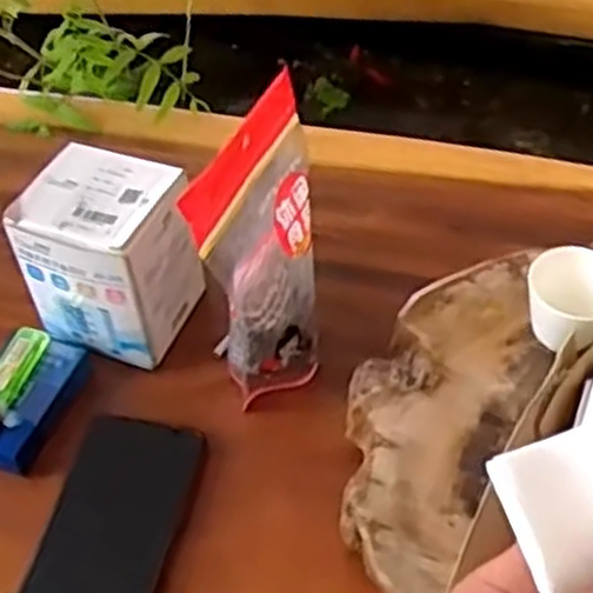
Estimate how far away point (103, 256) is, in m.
0.560
